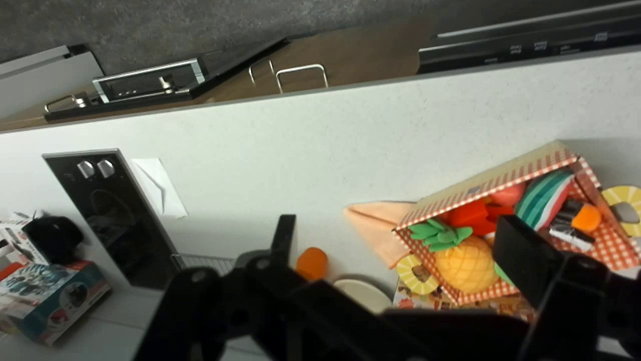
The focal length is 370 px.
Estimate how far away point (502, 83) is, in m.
0.498
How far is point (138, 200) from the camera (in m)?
0.945
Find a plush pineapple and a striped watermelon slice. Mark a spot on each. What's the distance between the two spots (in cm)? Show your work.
Plush pineapple: pixel (465, 262), depth ≈ 55.2 cm
Striped watermelon slice: pixel (546, 198), depth ≈ 49.0 cm
Gap across the image ≈ 12.9 cm
Depth gap = 55.2 - 49.0 = 6.2 cm
Straight-line distance = √(gap across the image² + depth gap²) = √(12.9² + 6.2²) = 14.3 cm
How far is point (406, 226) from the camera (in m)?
0.545
